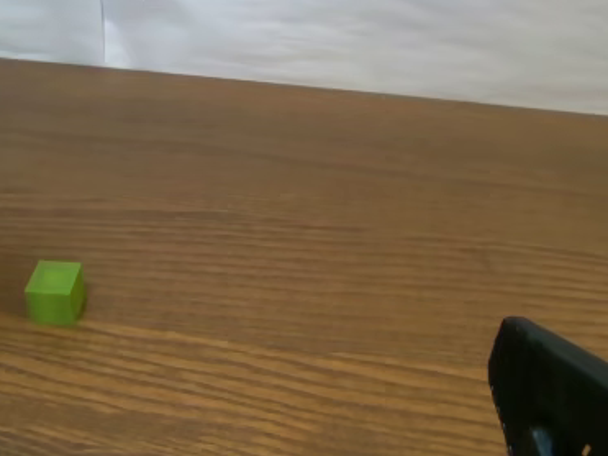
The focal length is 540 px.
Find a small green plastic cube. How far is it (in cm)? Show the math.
Location: (54, 291)
Edges: (54, 261), (54, 323)
Size in the image = 323 − 261 = 62 px
Physical size ≈ 3.7 cm
Distance = focal length × physical size ÷ size in the image = 540 × 3.7 ÷ 62 = 32.2 cm
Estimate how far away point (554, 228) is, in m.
0.426
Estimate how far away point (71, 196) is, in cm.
42.7
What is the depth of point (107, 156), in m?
0.480
